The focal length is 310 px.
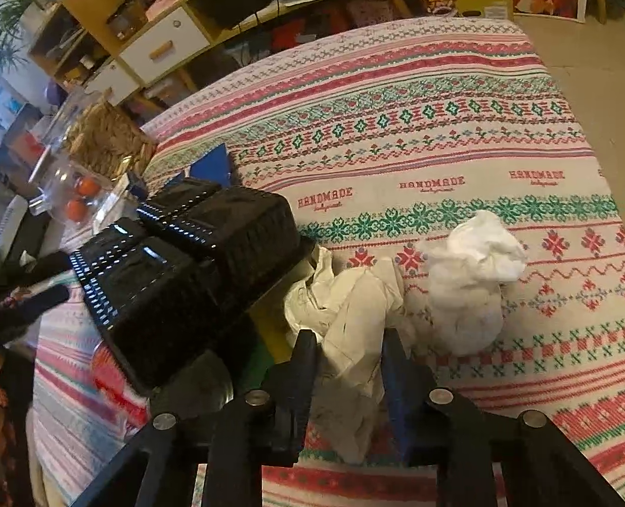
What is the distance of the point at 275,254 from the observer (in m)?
0.151

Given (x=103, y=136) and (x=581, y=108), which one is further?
(x=581, y=108)

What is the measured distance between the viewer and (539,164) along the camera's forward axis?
0.152 m

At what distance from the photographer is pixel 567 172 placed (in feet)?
0.469

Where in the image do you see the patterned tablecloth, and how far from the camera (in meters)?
[397,107], 0.213 meters

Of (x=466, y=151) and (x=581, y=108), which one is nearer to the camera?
(x=466, y=151)

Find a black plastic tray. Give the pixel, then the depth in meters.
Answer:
(184, 278), 0.119 meters

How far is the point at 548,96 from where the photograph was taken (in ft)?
0.555

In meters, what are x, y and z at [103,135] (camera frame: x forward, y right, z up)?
(0.290, -0.252, 0.139)

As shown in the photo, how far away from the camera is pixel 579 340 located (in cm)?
10.8

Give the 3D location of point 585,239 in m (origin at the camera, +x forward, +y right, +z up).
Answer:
(0.124, 0.151, 0.009)

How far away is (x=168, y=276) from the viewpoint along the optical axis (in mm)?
116

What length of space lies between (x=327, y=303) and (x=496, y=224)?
0.257 ft

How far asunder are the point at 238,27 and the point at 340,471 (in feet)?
3.744

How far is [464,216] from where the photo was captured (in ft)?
0.514

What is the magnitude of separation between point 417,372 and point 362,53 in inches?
11.65

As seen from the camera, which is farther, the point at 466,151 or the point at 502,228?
the point at 466,151

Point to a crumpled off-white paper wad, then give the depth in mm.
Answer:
(352, 303), 121 mm

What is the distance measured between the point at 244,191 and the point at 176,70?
46.66 inches

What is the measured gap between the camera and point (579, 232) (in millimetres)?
127
